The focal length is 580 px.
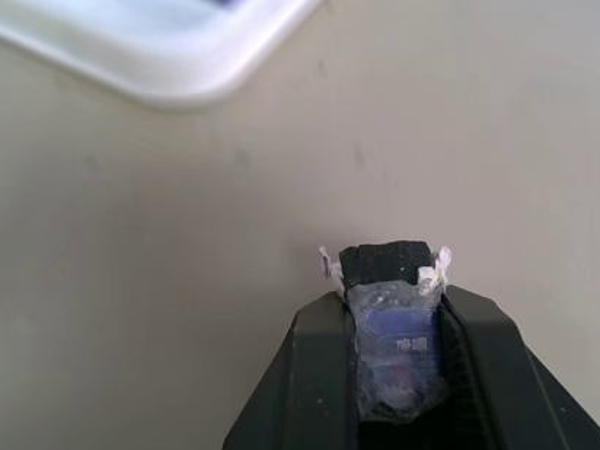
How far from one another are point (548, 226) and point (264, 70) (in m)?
0.079

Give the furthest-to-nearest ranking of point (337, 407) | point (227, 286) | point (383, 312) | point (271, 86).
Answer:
point (271, 86) → point (227, 286) → point (383, 312) → point (337, 407)

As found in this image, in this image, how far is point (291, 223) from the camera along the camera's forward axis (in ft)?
0.398

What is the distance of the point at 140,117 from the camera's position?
0.142 m

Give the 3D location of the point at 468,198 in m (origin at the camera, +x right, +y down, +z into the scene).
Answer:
(0.036, -0.006, 0.122)

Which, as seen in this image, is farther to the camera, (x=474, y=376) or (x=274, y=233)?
(x=274, y=233)

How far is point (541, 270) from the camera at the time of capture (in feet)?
0.363

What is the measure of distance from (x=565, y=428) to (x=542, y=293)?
0.053 m

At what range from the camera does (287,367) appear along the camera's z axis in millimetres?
70

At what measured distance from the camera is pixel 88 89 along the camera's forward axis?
148 millimetres

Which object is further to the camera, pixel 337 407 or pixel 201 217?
pixel 201 217

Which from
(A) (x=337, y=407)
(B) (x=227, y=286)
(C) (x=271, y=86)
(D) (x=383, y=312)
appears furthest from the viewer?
(C) (x=271, y=86)

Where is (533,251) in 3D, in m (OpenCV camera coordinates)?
(0.047, 0.005, 0.113)

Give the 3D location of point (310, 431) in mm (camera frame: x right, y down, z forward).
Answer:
(1, 22, 60)

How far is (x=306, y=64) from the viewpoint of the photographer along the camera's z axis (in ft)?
0.489

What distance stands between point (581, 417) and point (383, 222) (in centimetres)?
6.5

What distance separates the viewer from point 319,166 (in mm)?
130

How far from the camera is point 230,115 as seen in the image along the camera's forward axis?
0.461 ft

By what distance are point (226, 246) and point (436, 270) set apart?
46mm

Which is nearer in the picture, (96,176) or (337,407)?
(337,407)

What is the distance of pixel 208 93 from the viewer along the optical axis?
14.2cm

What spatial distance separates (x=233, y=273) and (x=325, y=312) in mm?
34
